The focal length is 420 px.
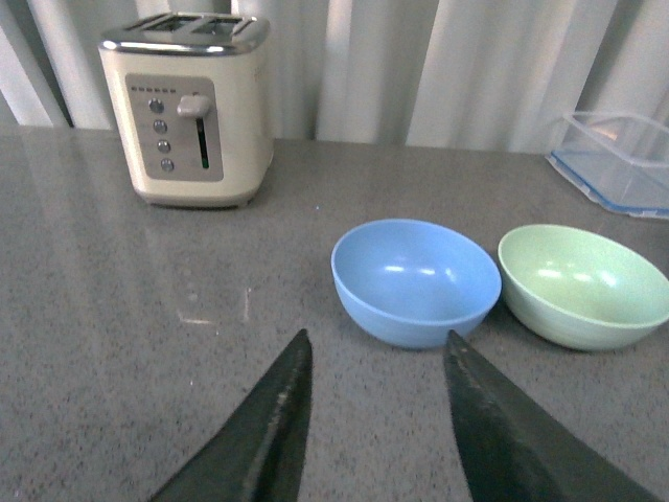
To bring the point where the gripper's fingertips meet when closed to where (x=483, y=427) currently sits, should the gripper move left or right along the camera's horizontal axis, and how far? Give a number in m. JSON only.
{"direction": "right", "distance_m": 0.019}

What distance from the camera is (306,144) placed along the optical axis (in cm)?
70.0

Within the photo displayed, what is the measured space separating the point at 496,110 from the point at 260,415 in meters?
0.733

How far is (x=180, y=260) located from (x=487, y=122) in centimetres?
55.4

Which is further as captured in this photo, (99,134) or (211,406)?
(99,134)

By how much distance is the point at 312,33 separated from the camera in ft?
2.083

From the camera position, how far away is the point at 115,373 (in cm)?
30.1

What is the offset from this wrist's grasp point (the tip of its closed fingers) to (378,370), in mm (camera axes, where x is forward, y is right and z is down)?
(213, 25, 64)

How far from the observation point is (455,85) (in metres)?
0.657

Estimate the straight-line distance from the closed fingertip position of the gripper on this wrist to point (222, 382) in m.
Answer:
0.229

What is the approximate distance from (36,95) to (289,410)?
0.812 metres

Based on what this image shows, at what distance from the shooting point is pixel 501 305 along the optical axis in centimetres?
38.5

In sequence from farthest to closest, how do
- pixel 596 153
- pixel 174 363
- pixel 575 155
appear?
pixel 575 155 → pixel 596 153 → pixel 174 363

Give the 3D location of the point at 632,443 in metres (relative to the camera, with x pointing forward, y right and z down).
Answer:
(0.277, 0.200, 0.125)

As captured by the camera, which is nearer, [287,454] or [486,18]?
[287,454]

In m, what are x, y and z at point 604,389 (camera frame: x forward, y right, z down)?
(0.314, 0.205, 0.100)

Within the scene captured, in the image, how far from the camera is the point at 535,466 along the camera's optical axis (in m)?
0.063

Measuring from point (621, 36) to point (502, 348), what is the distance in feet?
1.892

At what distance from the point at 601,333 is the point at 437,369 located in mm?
118

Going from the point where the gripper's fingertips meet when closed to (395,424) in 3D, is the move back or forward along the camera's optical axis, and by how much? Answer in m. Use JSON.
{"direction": "forward", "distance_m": 0.178}

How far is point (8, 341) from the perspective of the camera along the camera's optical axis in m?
0.321

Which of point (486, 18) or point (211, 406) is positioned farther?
point (486, 18)

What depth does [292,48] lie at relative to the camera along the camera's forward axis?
643 mm

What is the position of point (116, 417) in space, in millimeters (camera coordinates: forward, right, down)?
(272, -143, 106)

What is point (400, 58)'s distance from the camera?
2.130 ft

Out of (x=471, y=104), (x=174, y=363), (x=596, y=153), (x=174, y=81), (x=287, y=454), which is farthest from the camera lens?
(x=471, y=104)

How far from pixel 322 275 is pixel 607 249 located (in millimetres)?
265
